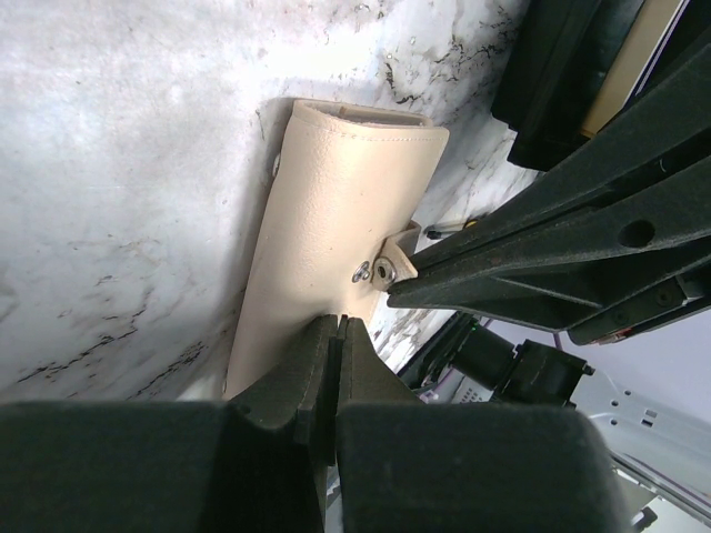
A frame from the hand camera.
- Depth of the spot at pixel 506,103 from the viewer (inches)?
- approximately 8.1 inches
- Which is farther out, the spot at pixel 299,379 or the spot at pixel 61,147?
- the spot at pixel 299,379
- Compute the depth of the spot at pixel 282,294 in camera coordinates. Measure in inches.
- approximately 4.7 inches
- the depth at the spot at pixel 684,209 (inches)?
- approximately 4.7 inches
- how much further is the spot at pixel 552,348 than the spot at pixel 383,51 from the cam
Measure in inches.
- approximately 14.0 inches
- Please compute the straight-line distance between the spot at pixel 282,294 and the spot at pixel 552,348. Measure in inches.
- approximately 17.1 inches
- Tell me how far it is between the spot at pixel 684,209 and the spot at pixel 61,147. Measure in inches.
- approximately 5.8 inches
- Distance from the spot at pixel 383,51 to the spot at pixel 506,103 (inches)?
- approximately 4.2 inches
